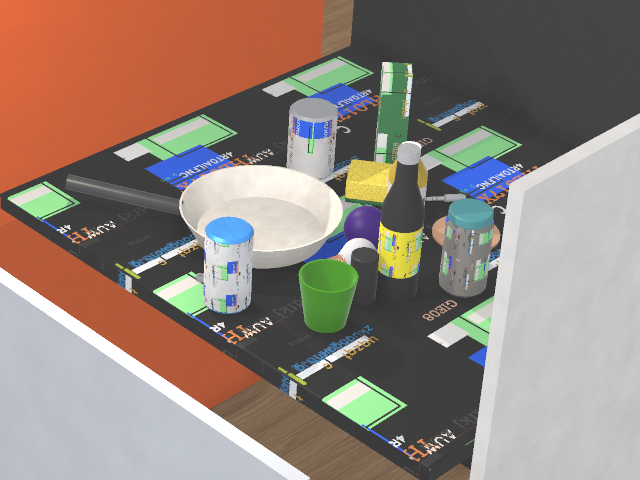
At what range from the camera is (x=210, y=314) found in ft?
7.878

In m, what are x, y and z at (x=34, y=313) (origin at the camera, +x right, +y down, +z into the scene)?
(-0.357, 0.092, 2.188)

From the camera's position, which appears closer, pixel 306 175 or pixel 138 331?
pixel 306 175

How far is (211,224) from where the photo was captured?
2.367 metres

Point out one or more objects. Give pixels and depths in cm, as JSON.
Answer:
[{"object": "bottle", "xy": [401, 230], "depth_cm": 238.8}]

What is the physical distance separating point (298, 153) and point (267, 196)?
0.089 meters

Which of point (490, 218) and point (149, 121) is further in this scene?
point (149, 121)

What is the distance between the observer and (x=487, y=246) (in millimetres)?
2431

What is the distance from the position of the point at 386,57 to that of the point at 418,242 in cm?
74.9

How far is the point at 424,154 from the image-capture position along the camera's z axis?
110.48 inches

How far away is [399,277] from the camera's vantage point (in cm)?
243.0

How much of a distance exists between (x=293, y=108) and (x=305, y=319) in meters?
0.426

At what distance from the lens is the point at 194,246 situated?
2542 mm

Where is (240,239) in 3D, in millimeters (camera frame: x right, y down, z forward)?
(-106, -1, 2342)

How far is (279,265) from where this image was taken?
2.503 m

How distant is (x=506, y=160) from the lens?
9.203 feet

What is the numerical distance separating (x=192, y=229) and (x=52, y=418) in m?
0.382

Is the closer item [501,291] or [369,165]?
[501,291]
